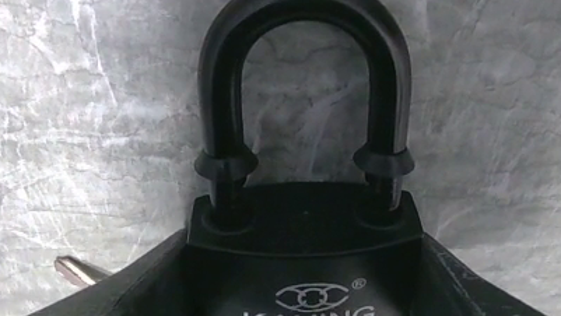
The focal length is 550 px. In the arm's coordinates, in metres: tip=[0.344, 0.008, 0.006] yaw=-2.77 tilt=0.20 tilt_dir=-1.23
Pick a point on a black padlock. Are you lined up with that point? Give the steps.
Black padlock: pixel (301, 276)
Spot straight below the gripper: (308, 239)
Offset right in the picture ≈ 0.000 m
Offset up in the picture ≈ 0.016 m (as if seen from straight overhead; perspective puts the point's pixel below the landing spot)
Picture right, in the arm's axes = (cos(yaw), sin(yaw)) = (cos(-2.77), sin(-2.77)) = (-0.932, -0.363)
Picture up, in the arm's axes = (-sin(yaw), cos(yaw)) = (0.363, -0.932)
Move = offset right × picture right + offset up × picture up = 0.000 × (-0.932, -0.363) + 0.016 × (0.363, -0.932) = (0.006, -0.015) m
New position = tip + move = (0.344, 0.008) + (0.006, -0.015) = (0.350, -0.007) m
Distance to move = √(0.006² + (-0.015)²) = 0.016 m
Lined up (within 0.02 m)? 0.016 < 0.02, so yes
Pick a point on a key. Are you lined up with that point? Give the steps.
Key: pixel (73, 270)
Spot straight below the gripper: (308, 239)
Offset right in the picture ≈ -0.069 m
Offset up in the picture ≈ -0.016 m
Picture right, in the arm's axes = (cos(yaw), sin(yaw)) = (cos(-2.77), sin(-2.77)) = (-0.932, -0.363)
Picture up, in the arm's axes = (-sin(yaw), cos(yaw)) = (0.363, -0.932)
Move = offset right × picture right + offset up × picture up = -0.069 × (-0.932, -0.363) + (-0.016) × (0.363, -0.932) = (0.059, 0.040) m
New position = tip + move = (0.344, 0.008) + (0.059, 0.040) = (0.403, 0.048) m
Distance to move = √(0.059² + 0.040²) = 0.071 m
Lined up (within 0.02 m)? 0.071 ≥ 0.02, so no
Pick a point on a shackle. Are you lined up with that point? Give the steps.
Shackle: pixel (305, 73)
Spot straight below the gripper: (308, 239)
Offset right in the picture ≈ 0.001 m
Offset up in the picture ≈ 0.051 m
Picture right, in the arm's axes = (cos(yaw), sin(yaw)) = (cos(-2.77), sin(-2.77)) = (-0.932, -0.363)
Picture up, in the arm's axes = (-sin(yaw), cos(yaw)) = (0.363, -0.932)
Move = offset right × picture right + offset up × picture up = 0.001 × (-0.932, -0.363) + 0.051 × (0.363, -0.932) = (0.018, -0.048) m
New position = tip + move = (0.344, 0.008) + (0.018, -0.048) = (0.362, -0.040) m
Distance to move = √(0.018² + (-0.048)²) = 0.051 m
Lined up (within 0.02 m)? 0.051 ≥ 0.02, so no
